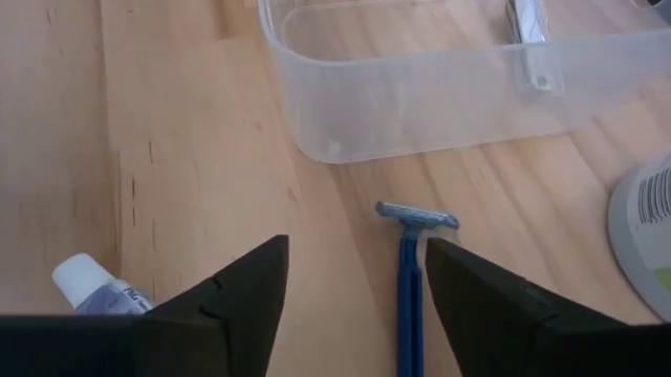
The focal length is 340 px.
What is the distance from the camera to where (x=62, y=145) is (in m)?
0.182

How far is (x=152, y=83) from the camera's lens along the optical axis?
7.94 inches

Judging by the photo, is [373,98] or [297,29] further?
[297,29]

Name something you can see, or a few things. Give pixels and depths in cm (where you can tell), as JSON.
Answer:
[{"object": "blue plastic razor", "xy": [410, 274], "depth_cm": 15.9}, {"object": "clear plastic tray", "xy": [440, 94]}]

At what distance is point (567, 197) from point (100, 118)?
26.3 centimetres

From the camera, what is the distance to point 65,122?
0.188 meters

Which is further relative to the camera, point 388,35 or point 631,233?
point 388,35

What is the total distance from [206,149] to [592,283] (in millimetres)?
210

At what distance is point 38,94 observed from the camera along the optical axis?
194 millimetres

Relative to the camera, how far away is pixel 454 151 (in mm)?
194

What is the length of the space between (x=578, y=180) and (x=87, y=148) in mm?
270

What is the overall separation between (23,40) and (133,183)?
13.0 cm

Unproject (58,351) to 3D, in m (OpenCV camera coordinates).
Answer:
(-0.028, 0.017, 0.035)

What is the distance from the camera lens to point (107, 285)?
14.0 centimetres

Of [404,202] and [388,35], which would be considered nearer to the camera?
[404,202]

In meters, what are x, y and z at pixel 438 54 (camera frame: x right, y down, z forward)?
(0.036, -0.045, 0.114)

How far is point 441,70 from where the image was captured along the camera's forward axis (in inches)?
4.79

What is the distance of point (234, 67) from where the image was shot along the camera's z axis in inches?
8.25
